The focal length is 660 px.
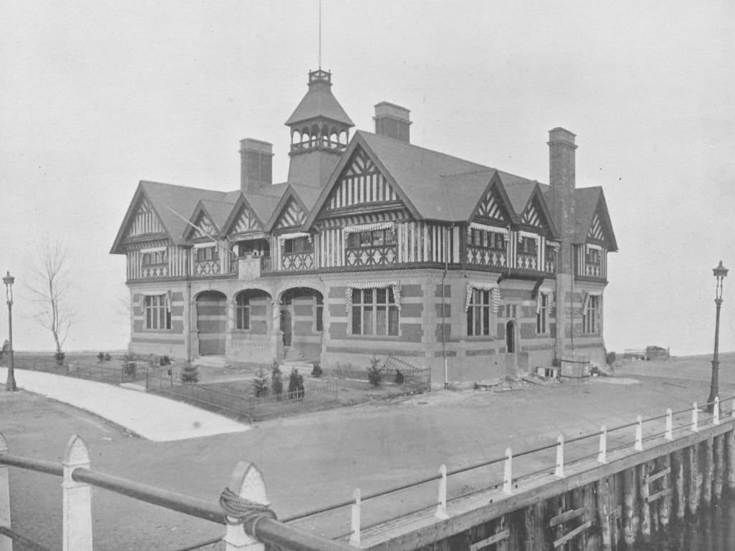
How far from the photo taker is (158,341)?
41.4 m

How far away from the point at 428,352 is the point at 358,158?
9.12 meters

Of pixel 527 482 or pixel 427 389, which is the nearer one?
pixel 527 482

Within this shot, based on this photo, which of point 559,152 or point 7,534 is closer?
point 7,534

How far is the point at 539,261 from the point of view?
110 feet

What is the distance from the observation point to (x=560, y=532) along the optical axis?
514 inches

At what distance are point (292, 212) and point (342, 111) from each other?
819 centimetres

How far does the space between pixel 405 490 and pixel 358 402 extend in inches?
432

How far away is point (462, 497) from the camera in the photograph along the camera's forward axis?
36.5 ft

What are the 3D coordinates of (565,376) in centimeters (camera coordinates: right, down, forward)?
(977, 499, 3271)

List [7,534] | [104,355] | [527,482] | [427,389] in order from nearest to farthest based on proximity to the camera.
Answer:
1. [7,534]
2. [527,482]
3. [427,389]
4. [104,355]

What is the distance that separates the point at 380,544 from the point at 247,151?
3597 cm

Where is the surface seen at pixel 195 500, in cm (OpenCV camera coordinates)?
(-104, 136, 401)

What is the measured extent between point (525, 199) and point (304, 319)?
12750mm

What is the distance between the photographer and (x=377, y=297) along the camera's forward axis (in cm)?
2939

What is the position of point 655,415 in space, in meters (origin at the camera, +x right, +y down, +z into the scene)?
(9.34, 4.53, 21.57)

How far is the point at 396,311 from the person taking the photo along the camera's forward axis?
28906mm

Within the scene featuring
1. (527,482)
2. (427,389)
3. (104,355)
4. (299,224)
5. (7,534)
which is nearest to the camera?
(7,534)

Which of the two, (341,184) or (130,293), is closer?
(341,184)

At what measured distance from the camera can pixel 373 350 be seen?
95.4 ft

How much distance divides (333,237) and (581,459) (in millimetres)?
19049

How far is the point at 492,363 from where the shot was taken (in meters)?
29.7

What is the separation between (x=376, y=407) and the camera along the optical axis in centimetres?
2259
